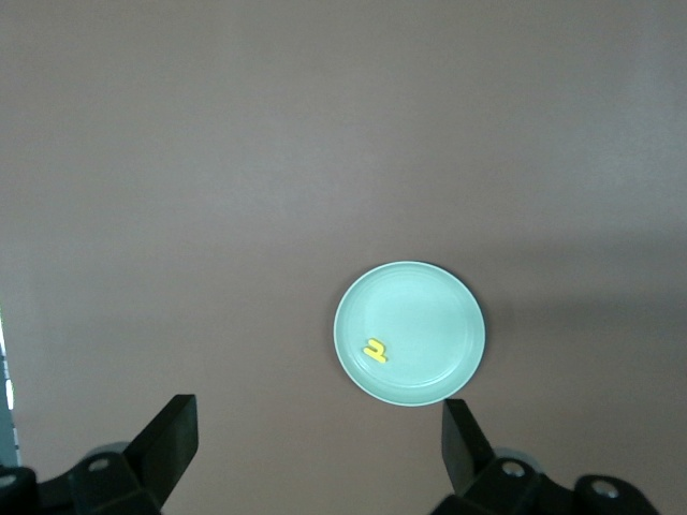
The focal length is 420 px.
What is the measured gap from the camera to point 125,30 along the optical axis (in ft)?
1.916

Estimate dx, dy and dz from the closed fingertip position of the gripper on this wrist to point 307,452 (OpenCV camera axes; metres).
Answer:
(-0.049, 0.224, 0.459)

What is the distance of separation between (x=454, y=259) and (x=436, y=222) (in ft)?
0.179

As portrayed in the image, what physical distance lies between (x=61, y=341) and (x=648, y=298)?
2.815 ft

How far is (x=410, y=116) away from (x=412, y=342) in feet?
0.995

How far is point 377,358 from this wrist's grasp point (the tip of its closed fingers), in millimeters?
425

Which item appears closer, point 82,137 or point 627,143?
point 627,143

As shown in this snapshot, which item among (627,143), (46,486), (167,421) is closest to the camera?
(46,486)

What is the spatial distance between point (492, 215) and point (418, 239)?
10.1 centimetres

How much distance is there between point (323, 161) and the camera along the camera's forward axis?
56.5 centimetres

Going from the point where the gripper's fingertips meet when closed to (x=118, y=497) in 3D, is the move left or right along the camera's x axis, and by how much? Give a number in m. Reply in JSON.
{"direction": "left", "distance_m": 0.038}

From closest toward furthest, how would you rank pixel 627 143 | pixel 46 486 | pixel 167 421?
pixel 46 486
pixel 167 421
pixel 627 143

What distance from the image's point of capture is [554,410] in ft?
1.834

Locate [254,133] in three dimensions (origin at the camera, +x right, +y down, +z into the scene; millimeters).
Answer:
(-127, -178, 574)

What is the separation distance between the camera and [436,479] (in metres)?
0.597

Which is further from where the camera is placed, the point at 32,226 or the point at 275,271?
the point at 32,226

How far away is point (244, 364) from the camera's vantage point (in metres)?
0.621

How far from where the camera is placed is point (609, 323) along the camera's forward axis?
53.5 cm

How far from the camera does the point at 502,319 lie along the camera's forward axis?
55.5 centimetres

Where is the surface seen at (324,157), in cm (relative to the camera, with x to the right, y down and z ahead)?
(-3.0, -14.2, 56.4)

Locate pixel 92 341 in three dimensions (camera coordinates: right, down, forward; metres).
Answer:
(-0.403, 0.127, 0.655)

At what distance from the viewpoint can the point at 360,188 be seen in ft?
1.847

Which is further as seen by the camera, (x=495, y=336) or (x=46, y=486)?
(x=495, y=336)

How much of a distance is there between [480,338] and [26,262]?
69.9cm

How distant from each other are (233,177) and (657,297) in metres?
0.582

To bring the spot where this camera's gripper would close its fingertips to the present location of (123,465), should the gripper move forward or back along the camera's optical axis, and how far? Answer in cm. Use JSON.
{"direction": "back", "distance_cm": 5.9}

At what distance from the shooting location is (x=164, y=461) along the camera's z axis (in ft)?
0.404
